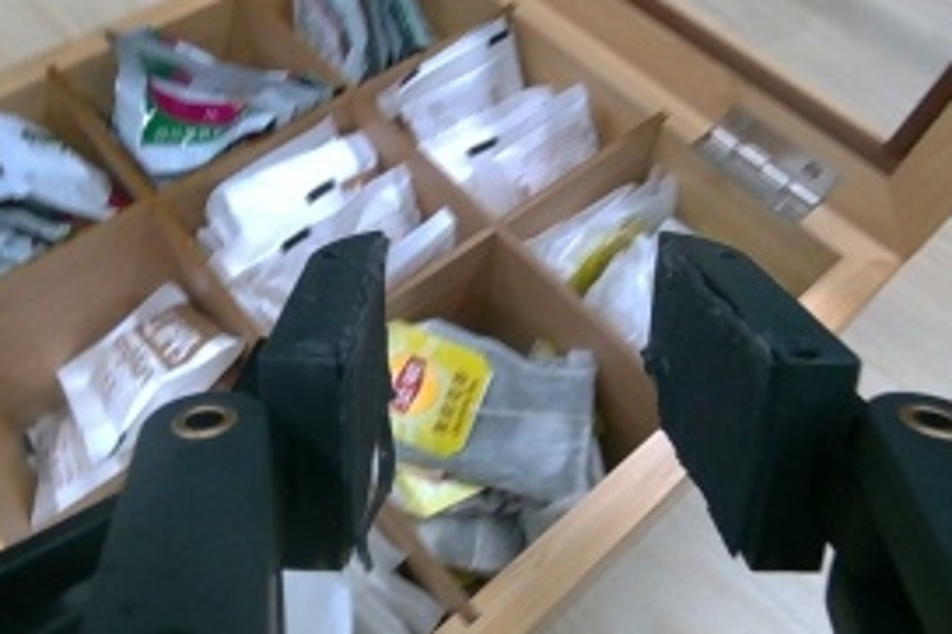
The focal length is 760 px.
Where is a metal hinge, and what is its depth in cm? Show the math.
Location: (782, 176)
Opposite edges: (711, 132), (820, 201)
Apparent size = sqrt((820 - 711)^2 + (201 - 132)^2) = 129 px
True size: about 3.8 cm
Distance from the camera = focal length * true size / apparent size = 760 * 3.8 / 129 = 22.4 cm
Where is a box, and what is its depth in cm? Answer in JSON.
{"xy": [827, 197], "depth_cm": 21.8}
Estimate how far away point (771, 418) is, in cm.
7.1
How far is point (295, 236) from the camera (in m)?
0.213
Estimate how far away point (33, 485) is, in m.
0.216
